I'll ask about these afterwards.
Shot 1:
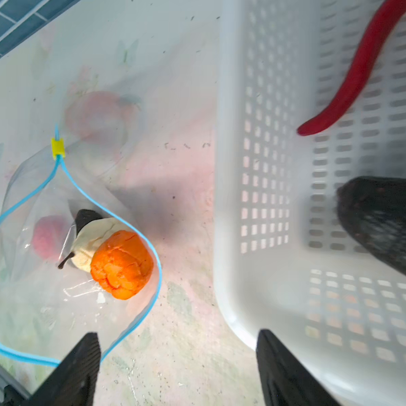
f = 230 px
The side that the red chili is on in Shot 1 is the right.
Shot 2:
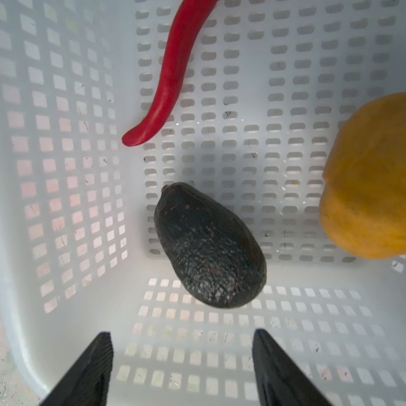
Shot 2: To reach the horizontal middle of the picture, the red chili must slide right.
